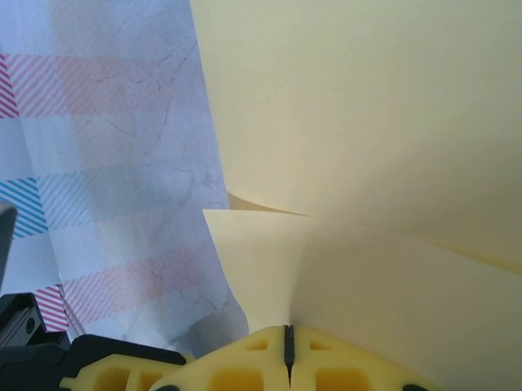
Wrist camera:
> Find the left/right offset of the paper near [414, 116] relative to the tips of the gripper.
right by 0.020 m
